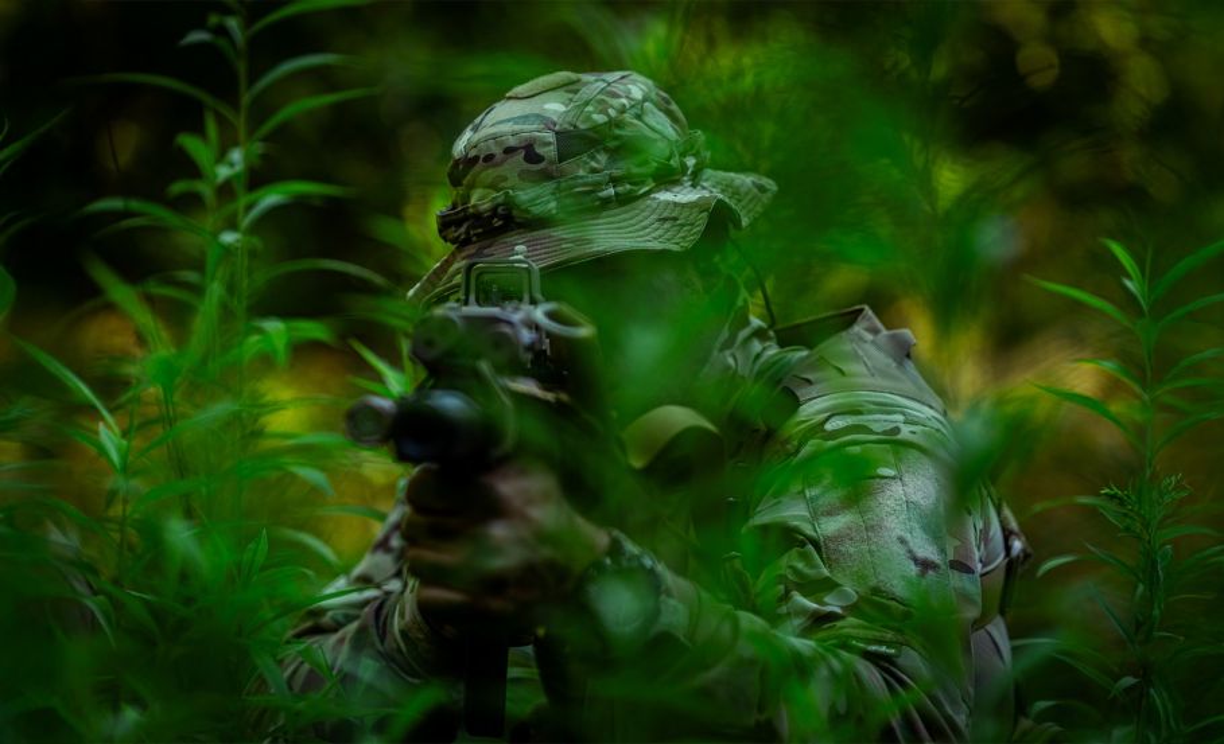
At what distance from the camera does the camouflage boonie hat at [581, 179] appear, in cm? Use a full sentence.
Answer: Along the camera's viewing axis, the camouflage boonie hat at [581, 179] is 170.2 cm out.
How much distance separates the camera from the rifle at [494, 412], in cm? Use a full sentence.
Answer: The z-distance from the camera to the rifle at [494, 412] is 121.5 cm.
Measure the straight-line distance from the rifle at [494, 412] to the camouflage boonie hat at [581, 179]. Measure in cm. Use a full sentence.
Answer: The distance separating the rifle at [494, 412] and the camouflage boonie hat at [581, 179] is roughly 52.2 cm.
